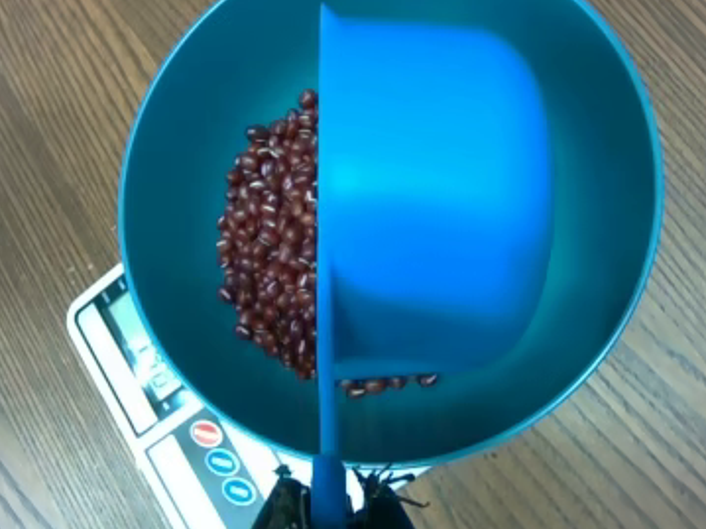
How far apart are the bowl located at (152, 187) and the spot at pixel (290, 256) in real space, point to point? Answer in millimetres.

The distance separating the bowl located at (152, 187) and the spot at pixel (290, 256) is roughly 54 mm.

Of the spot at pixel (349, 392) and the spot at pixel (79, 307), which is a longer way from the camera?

When the spot at pixel (349, 392) and the spot at pixel (79, 307) are compared by camera distance, the farther is the spot at pixel (79, 307).

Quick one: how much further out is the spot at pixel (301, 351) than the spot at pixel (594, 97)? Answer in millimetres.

Relative to the spot at pixel (594, 97), the spot at pixel (301, 351) is further back by 35 mm.

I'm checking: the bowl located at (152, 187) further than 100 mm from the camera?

yes

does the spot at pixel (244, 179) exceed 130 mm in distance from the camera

yes

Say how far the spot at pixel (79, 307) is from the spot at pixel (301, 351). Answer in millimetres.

In the real scene, the spot at pixel (79, 307) and the spot at pixel (301, 351) are separated by 132 mm, point to point.

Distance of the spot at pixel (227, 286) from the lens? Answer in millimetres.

Relative to the camera, the spot at pixel (227, 286) sits at a depth of 247 mm.

